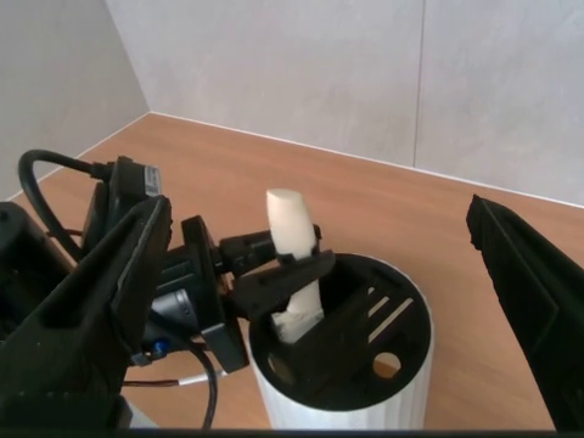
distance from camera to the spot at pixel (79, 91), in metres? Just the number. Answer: 0.979
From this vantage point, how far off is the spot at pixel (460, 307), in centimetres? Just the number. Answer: 55.4
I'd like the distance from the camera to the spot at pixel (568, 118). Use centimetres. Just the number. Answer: 57.2
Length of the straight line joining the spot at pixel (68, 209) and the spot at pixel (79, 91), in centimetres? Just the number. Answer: 30.9
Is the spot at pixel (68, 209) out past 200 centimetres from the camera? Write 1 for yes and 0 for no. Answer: 0
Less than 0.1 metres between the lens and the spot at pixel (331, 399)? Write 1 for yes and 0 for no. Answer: 0
